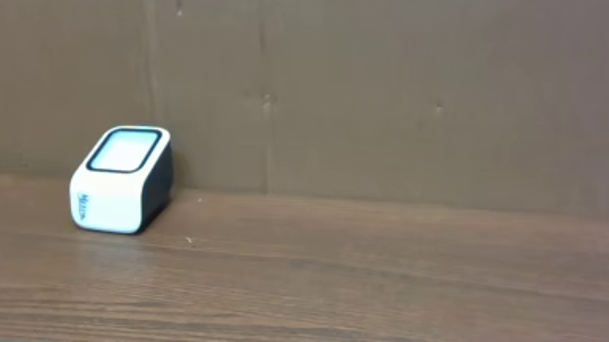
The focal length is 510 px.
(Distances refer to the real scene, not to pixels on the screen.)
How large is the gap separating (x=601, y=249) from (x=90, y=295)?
1.594 feet

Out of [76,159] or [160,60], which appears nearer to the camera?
[160,60]

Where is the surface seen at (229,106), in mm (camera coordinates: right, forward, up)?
(-93, 626, 79)

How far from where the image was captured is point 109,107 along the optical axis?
2.162ft

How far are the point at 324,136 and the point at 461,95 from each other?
6.00 inches

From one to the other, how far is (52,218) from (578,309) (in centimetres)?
54.0

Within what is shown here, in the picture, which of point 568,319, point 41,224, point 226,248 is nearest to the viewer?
point 568,319

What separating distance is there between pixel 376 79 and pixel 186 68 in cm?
22.3

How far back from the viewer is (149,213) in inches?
21.81

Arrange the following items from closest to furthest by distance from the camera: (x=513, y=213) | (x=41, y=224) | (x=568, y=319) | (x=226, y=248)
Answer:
(x=568, y=319)
(x=226, y=248)
(x=41, y=224)
(x=513, y=213)

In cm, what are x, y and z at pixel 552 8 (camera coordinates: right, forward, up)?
(23.2, 53.5, 15.3)

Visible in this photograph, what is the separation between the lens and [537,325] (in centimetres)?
41.3

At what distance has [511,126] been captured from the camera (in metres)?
0.580

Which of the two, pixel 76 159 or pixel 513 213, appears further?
pixel 76 159

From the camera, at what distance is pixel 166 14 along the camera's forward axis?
60.0 cm

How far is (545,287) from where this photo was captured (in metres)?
0.464

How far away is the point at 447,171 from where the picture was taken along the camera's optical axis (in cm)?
60.8

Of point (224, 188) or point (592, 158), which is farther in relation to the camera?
point (224, 188)

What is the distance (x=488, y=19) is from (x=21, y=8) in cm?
55.5

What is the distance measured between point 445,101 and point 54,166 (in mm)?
536

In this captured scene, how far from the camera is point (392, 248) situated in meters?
0.525

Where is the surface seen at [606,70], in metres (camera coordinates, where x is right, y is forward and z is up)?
(0.287, 0.546, 0.096)

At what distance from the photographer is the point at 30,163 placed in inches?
28.40
